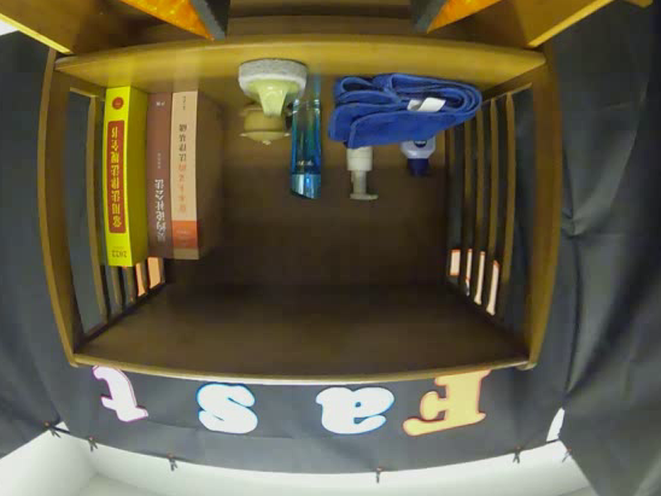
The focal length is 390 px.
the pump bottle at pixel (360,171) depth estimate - 28.7 inches
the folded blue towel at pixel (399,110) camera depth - 19.3 inches
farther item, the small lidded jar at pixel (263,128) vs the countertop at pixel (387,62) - the small lidded jar
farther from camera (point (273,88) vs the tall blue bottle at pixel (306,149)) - the tall blue bottle at pixel (306,149)
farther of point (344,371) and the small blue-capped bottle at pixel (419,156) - the small blue-capped bottle at pixel (419,156)
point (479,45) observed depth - 13.9 inches
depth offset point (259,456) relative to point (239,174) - 26.3 inches
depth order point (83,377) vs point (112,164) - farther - point (83,377)
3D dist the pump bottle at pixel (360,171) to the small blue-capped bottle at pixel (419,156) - 4.6 inches
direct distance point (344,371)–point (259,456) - 51.6 inches
